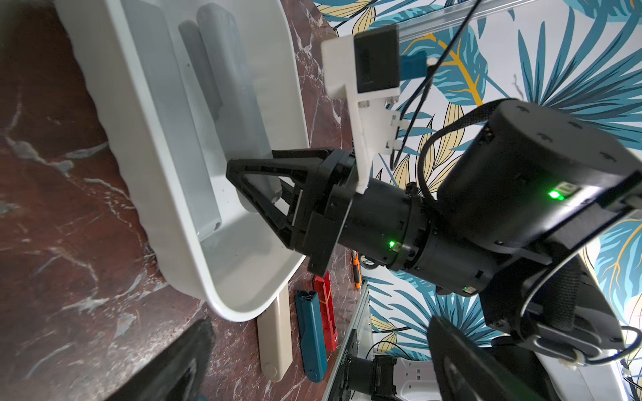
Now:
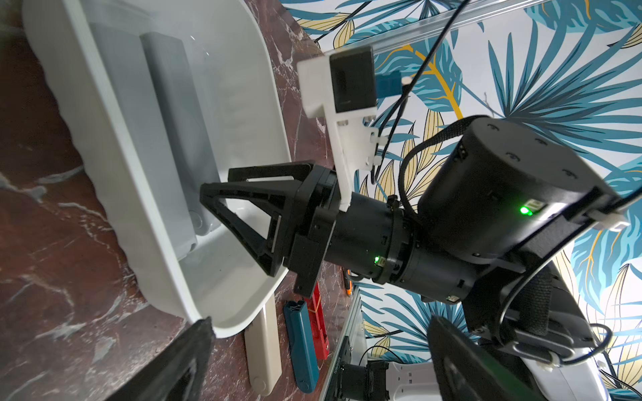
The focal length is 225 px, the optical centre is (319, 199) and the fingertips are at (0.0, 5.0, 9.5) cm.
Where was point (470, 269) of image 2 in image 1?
[490, 260]
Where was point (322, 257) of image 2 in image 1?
[337, 237]
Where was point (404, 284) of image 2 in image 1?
[418, 272]
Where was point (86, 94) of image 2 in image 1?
[113, 68]
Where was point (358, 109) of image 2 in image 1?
[381, 89]
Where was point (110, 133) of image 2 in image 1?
[138, 110]
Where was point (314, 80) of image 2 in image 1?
[337, 60]
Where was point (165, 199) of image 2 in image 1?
[189, 180]
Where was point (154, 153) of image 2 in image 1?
[180, 134]
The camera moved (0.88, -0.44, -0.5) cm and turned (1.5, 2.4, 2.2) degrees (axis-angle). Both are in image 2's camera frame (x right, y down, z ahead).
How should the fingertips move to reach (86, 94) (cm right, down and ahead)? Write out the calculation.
Same point in image 1: (113, 68)
Lens distortion: small, but non-square pixels can throw off triangulation
Depth ≈ 11.2 cm
Right of the camera ≈ -11.7 cm
Down from the camera ≈ -5.0 cm
Offset = (right, down, depth) - fingertips = (-11.7, -5.0, 11.2) - (0.0, 5.0, 9.5) = (-11.7, -10.0, 1.7) cm
Would the fingertips close on that exact spot? no
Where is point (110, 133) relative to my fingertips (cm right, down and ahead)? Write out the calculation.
Same point in image 1: (138, 110)
Lens distortion: small, but non-square pixels can throw off triangulation
Depth ≈ 10.4 cm
Right of the camera ≈ -9.7 cm
Down from the camera ≈ -2.9 cm
Offset = (right, down, depth) - fingertips = (-9.7, -2.9, 10.4) - (0.0, 5.0, 9.5) = (-9.7, -7.9, 0.9) cm
Would the fingertips close on that exact spot? no
